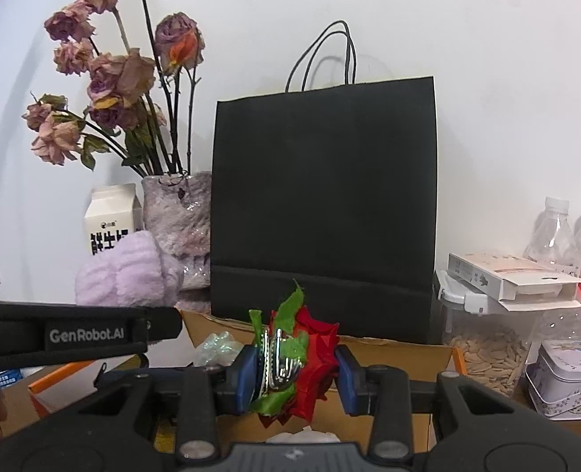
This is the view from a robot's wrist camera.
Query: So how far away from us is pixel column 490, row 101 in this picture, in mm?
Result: about 335mm
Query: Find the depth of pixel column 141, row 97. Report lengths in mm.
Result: about 333mm
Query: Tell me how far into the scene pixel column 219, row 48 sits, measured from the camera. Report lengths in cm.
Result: about 46.7cm
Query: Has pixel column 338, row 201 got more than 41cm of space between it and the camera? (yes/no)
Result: no
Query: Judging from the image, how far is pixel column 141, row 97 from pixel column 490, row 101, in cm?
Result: about 41.8cm
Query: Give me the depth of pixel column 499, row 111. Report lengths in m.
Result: about 0.332m
